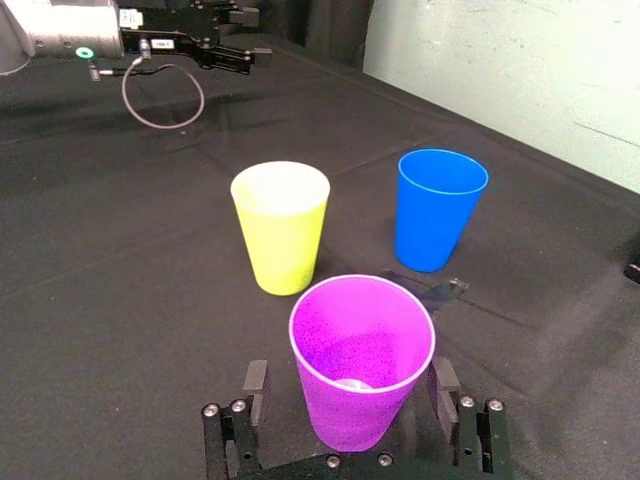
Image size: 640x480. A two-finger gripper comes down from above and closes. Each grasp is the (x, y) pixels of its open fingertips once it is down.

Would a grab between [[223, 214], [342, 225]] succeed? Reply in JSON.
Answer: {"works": true}

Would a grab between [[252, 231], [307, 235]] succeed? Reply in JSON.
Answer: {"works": false, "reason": "too_narrow"}

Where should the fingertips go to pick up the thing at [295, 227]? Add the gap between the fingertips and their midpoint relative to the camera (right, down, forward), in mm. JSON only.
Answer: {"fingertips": [[220, 223], [341, 219]], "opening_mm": 84, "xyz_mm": [-29, -17, 273]}

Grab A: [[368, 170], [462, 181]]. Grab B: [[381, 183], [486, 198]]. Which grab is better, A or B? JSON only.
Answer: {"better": "B", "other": "slips"}

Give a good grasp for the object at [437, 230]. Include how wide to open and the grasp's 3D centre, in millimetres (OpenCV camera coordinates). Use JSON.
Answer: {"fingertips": [[380, 190], [490, 216]], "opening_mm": 84, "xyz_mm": [84, -33, 301]}

